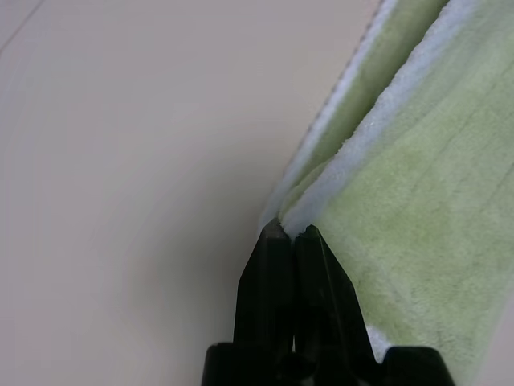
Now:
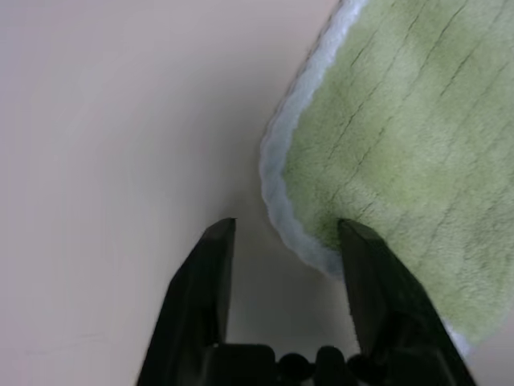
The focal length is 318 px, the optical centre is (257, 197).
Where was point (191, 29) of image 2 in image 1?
[190, 120]
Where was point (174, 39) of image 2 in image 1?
[175, 127]
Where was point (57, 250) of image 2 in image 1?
[43, 316]
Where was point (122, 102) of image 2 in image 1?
[125, 178]
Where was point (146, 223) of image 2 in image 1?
[135, 290]
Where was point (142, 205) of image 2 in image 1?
[133, 272]
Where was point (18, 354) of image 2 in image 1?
out of view
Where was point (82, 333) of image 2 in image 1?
out of view
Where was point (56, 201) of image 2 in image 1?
[51, 267]
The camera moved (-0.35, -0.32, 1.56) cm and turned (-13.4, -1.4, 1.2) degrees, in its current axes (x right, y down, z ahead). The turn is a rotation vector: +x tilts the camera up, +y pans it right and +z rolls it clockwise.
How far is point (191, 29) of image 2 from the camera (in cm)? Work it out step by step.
Same point in image 1: (190, 120)
Lens distortion: small
Corrected for the turn = (190, 120) rotated by (13.4, 1.4, -1.2) degrees = (190, 37)
Disparity in y = 37 - 29 = 8 px, too small to triangulate
Depth: about 15.6 cm
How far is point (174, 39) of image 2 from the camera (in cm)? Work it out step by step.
Same point in image 1: (175, 127)
Lens distortion: small
Corrected for the turn = (175, 127) rotated by (13.4, 1.4, -1.2) degrees = (174, 46)
Disparity in y = 46 - 39 = 7 px, too small to triangulate
Depth: about 15.8 cm
